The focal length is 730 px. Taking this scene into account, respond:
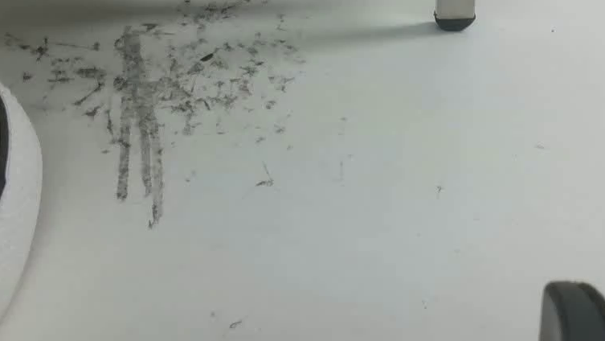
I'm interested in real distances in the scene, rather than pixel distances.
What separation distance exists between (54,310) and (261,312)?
3.17 inches

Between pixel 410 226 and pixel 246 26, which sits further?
pixel 246 26

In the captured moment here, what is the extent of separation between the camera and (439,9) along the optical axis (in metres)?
0.388

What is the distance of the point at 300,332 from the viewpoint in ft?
0.898

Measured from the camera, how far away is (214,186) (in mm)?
329

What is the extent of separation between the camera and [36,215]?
307 millimetres

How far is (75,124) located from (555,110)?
23.4cm

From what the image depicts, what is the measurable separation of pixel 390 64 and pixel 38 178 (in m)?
0.181

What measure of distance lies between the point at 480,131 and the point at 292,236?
0.105 metres

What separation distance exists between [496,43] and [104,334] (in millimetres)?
245

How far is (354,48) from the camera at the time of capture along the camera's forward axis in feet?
1.288

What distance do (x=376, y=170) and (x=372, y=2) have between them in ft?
0.445

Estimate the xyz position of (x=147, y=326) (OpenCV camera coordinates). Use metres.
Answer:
(-0.058, 0.059, 0.282)

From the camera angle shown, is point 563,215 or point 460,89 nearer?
point 563,215

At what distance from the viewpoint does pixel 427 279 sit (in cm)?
28.5

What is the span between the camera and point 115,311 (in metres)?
0.287

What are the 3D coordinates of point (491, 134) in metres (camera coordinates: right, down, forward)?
(0.089, -0.017, 0.338)

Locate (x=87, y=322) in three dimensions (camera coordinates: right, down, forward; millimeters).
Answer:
(-81, 58, 285)

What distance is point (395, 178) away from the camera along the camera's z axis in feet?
1.063

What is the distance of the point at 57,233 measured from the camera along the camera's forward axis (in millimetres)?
318
